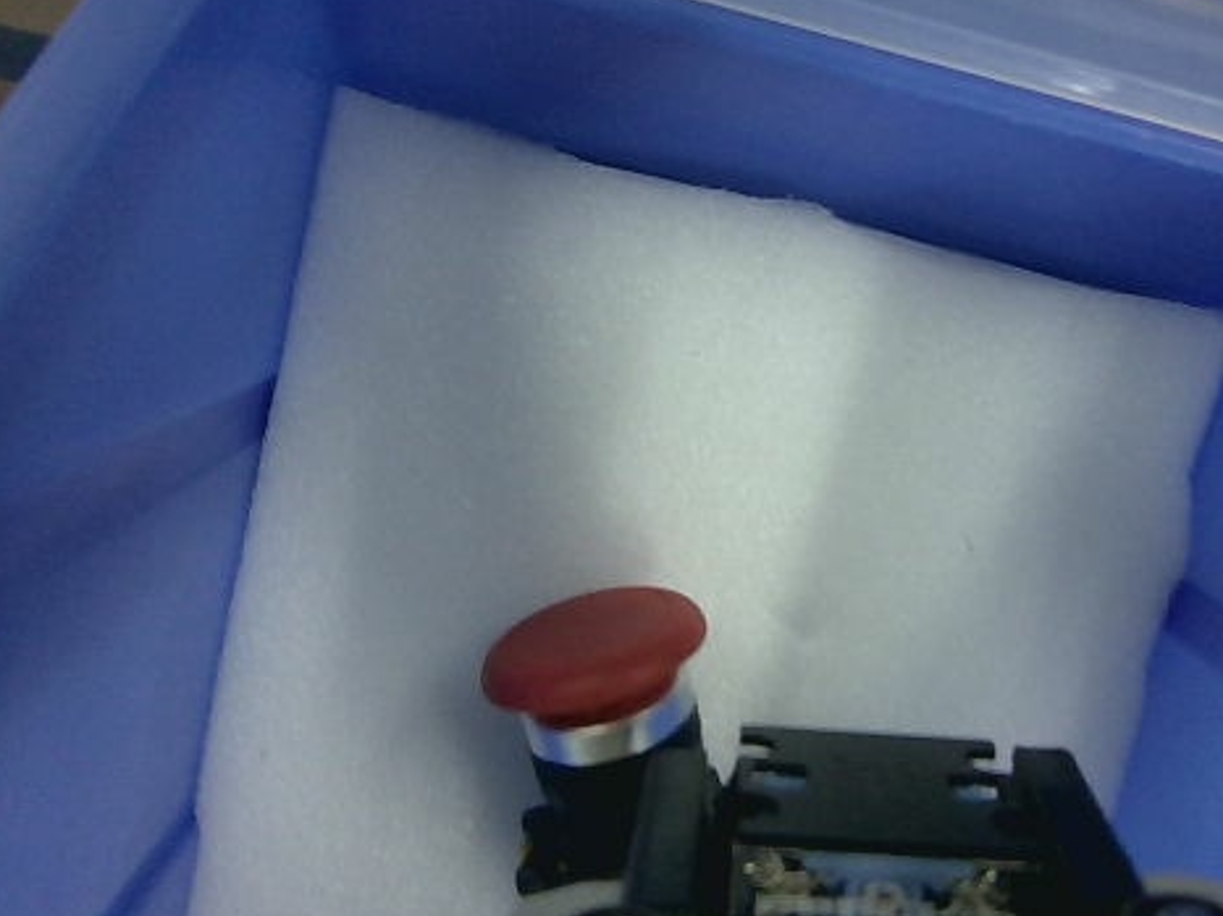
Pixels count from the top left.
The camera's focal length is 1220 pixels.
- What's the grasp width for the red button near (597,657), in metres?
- around 0.037 metres
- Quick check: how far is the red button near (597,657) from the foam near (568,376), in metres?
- around 0.052 metres
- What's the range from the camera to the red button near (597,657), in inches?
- around 7.8 inches
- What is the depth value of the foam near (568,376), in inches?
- around 8.7 inches
